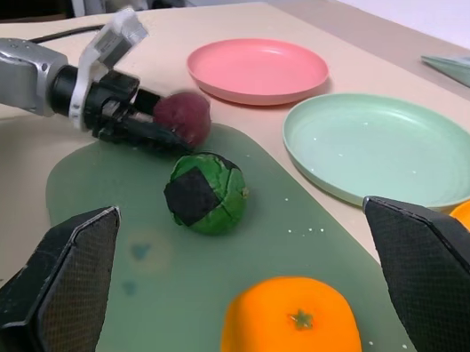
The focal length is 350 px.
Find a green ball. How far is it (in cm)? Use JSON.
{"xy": [206, 193], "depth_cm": 24.0}
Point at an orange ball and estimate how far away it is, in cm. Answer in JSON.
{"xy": [290, 344], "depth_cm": 15.3}
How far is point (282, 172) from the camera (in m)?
0.334
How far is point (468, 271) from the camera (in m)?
0.062
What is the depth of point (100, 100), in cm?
31.7
